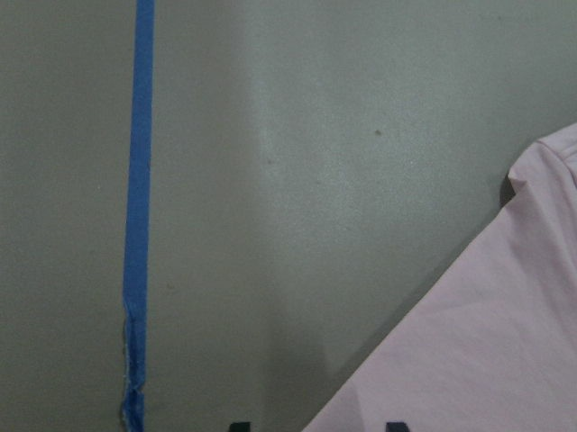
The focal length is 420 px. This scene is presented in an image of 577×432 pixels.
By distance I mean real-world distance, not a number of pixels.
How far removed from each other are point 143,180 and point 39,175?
47 mm

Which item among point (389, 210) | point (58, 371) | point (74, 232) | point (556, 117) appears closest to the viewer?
point (58, 371)

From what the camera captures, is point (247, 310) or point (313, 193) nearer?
point (247, 310)

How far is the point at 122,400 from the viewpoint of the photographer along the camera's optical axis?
0.537 ft

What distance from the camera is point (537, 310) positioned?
0.197 m

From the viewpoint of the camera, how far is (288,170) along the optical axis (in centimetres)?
20.8

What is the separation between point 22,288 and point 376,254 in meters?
0.155

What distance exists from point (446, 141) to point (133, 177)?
16.2cm

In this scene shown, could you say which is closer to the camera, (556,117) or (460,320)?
(460,320)

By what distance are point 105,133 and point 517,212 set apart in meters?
0.210

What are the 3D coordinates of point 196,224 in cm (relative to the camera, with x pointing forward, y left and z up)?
(19.3, 4.3, -0.3)

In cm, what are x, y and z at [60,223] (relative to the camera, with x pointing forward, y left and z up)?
(18.6, 10.1, -0.2)

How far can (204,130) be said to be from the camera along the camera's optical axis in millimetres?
211

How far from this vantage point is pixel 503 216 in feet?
0.698

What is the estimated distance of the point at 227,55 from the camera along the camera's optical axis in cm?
22.9

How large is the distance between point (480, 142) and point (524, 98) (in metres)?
0.045

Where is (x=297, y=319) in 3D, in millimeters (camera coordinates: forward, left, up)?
(183, -4, -44)

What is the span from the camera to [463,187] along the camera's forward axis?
217mm

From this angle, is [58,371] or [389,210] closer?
[58,371]

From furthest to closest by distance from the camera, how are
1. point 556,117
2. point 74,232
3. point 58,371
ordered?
1. point 556,117
2. point 74,232
3. point 58,371

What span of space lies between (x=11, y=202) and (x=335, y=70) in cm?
17.5

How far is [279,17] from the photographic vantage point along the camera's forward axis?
9.57 inches

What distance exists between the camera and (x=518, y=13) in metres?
0.268
